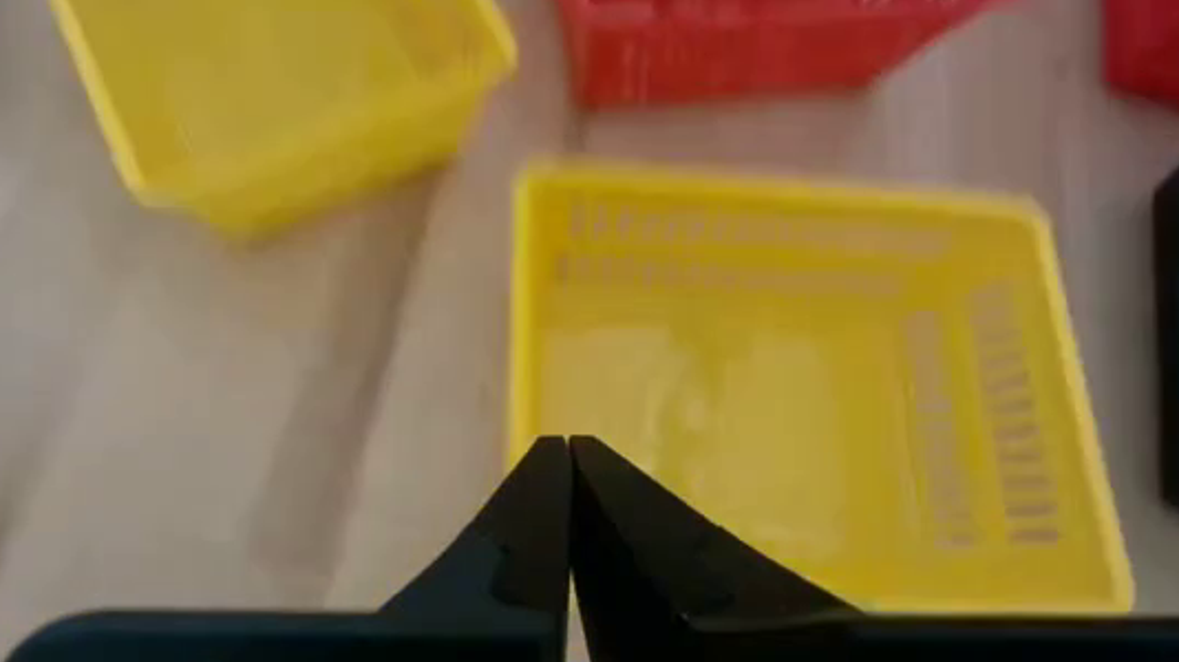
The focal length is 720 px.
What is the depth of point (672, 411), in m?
0.229
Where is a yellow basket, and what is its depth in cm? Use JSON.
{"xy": [288, 62], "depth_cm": 26.1}
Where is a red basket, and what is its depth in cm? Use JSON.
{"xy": [705, 18], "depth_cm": 21.9}
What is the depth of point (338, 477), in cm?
21.5
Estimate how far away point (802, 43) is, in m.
0.241
